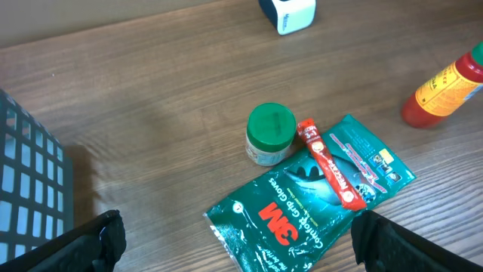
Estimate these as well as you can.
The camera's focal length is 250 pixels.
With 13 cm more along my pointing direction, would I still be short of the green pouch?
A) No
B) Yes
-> B
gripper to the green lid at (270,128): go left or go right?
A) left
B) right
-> B
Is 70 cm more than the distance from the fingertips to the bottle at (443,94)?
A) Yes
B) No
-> A
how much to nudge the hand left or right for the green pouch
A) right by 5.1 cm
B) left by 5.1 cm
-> A
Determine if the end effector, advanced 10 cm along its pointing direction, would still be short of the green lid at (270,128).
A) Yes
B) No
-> A
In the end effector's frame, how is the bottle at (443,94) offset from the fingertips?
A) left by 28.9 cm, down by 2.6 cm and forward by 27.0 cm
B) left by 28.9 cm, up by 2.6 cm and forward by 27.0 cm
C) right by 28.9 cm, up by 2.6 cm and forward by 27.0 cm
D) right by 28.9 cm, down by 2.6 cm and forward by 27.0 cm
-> D
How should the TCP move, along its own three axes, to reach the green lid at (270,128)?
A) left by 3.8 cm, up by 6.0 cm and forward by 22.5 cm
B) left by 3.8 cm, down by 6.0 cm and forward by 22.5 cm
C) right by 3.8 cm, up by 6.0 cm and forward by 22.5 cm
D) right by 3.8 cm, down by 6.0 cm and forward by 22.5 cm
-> D
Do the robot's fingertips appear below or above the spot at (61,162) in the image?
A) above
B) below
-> B
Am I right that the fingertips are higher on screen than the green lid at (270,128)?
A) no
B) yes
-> A
